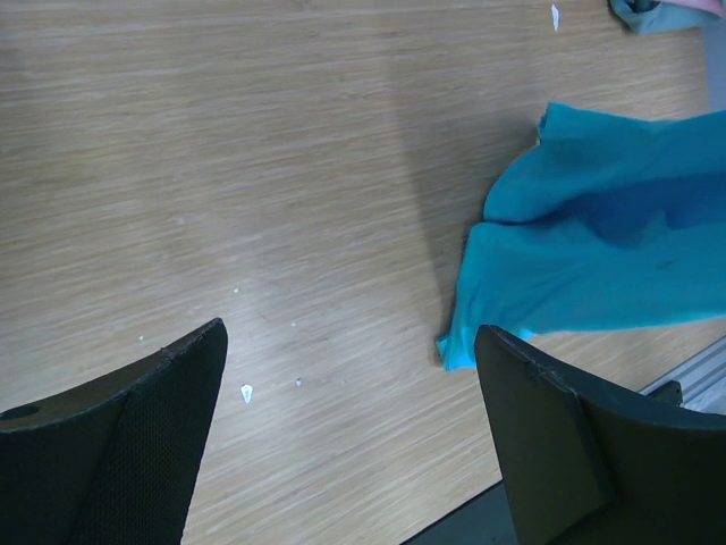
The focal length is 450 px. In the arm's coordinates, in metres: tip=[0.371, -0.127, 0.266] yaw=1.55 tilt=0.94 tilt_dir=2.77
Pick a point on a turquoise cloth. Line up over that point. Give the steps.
Turquoise cloth: at (571, 235)
Where the gripper would land: (230, 290)
Gap right in the picture ≈ 0.282 m
Gap up in the picture ≈ 0.049 m
Picture right, in the arm's axes = (cos(yaw), sin(yaw)) = (cos(1.55), sin(1.55)) = (0.021, 1.000)
Picture up, in the arm's axes = (-sin(yaw), cos(yaw)) = (-1.000, 0.021)
Move = gap right · picture right + gap up · picture up = 0.282 · (0.021, 1.000) + 0.049 · (-1.000, 0.021) = (-0.043, 0.283) m
Goal = tip + move = (0.371, -0.127) + (-0.043, 0.283) = (0.328, 0.156) m
Length of the move = √((-0.043)² + 0.283²) = 0.286 m
Lined up already (within 0.02 m)? 0.286 ≥ 0.02, so no
